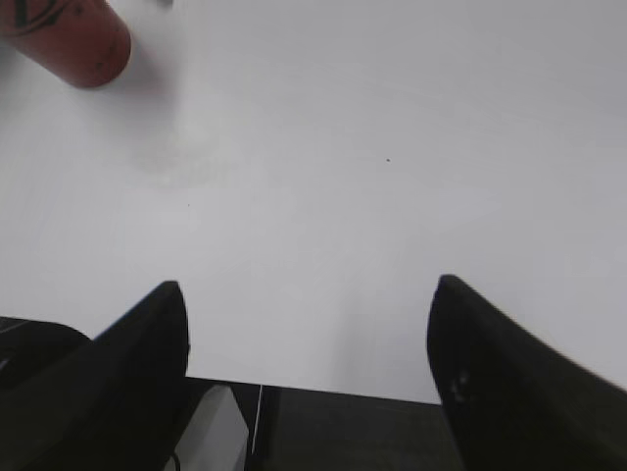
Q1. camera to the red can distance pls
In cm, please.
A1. 27.3

